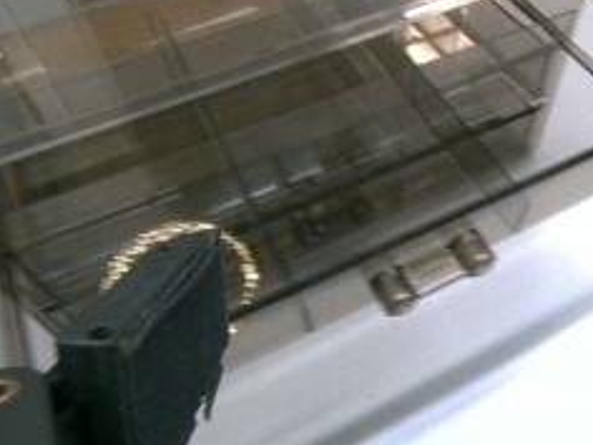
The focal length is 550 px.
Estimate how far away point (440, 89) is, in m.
0.213
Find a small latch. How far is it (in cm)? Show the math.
Pixel: (415, 277)
Opposite edges: (379, 298), (485, 245)
Apparent size = √((485 - 379)² + (298 - 245)²) = 119 px
Real size ≈ 3.3 cm
Depth = focal length · real size / apparent size = 550 · 3.3 / 119 = 15.3 cm
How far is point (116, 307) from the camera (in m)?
0.070
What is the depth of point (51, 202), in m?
0.167
